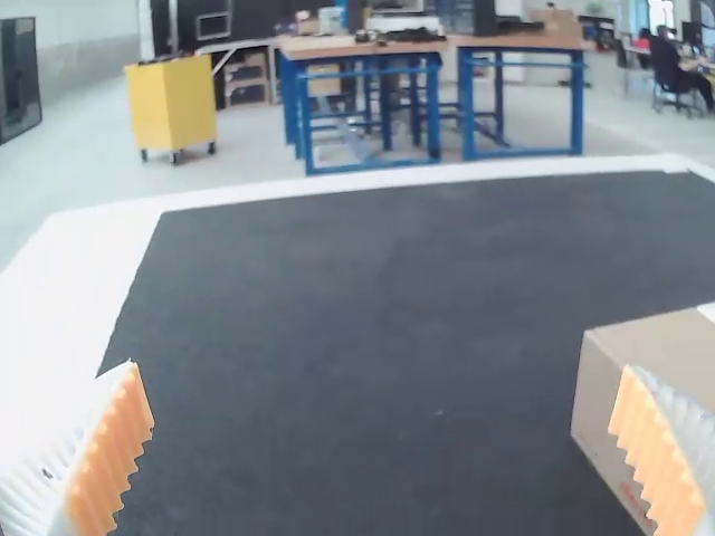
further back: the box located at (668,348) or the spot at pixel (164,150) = the spot at pixel (164,150)
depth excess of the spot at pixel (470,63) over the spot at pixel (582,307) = 267.9 cm
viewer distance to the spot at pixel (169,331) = 58.2 cm
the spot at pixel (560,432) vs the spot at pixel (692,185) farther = the spot at pixel (692,185)
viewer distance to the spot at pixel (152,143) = 465.5 cm
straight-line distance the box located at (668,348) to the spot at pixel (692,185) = 78.3 cm
